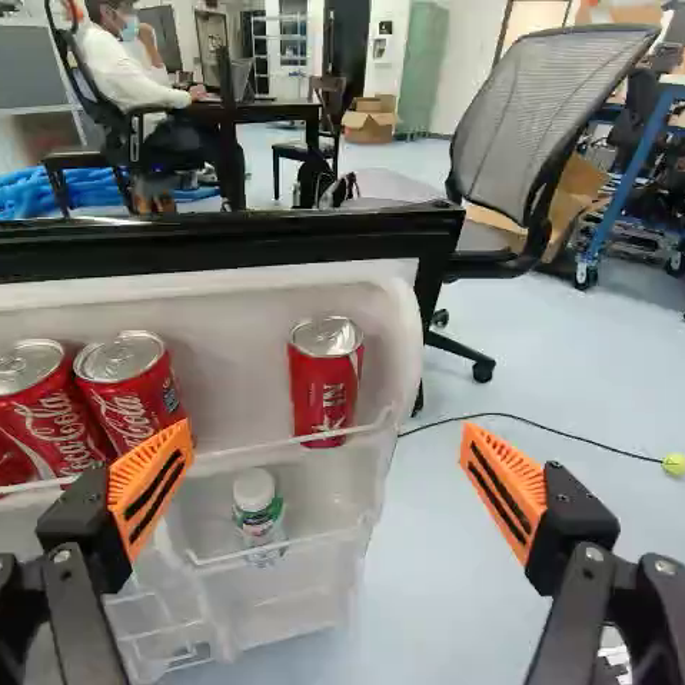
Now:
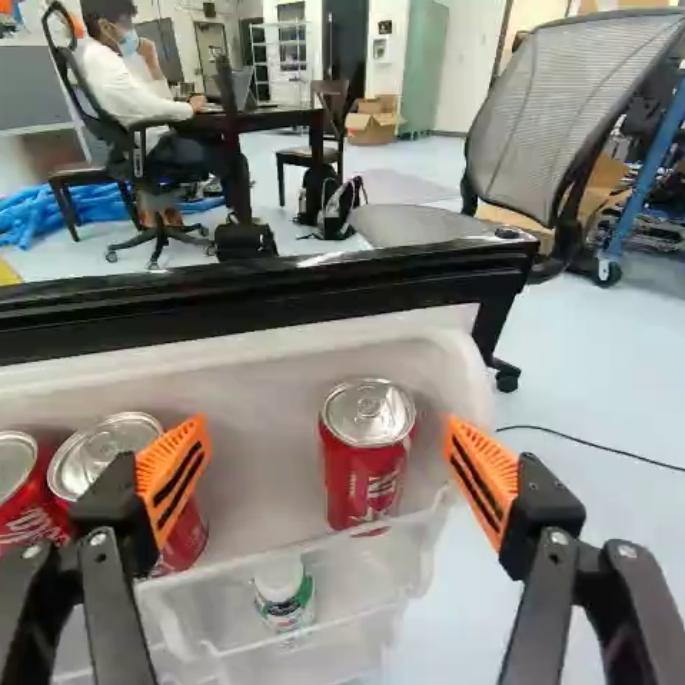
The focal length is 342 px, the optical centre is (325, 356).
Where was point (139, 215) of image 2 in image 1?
[133, 200]
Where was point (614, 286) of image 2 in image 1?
[590, 289]
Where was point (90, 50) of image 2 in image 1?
[91, 34]
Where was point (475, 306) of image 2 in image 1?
[415, 261]
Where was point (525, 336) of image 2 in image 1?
[503, 332]
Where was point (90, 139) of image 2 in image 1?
[87, 122]
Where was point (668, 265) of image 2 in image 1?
[645, 272]
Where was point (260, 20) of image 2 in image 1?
[262, 13]
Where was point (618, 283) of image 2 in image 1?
[595, 286]
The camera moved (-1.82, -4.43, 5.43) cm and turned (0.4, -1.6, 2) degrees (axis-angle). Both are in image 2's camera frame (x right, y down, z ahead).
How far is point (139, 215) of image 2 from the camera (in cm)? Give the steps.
Match in image 1: (133, 200)
Lens distortion: small
With the camera's turn undone = (133, 200) rotated by (-0.4, 1.6, -2) degrees = (141, 212)
Shift in y = 212 - 215 = -3 px, too small to triangulate
Depth by eye ≈ 249.2 cm
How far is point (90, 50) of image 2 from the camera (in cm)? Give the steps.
Match in image 1: (91, 34)
Lens distortion: too large to triangulate
Depth by eye ≈ 151.6 cm
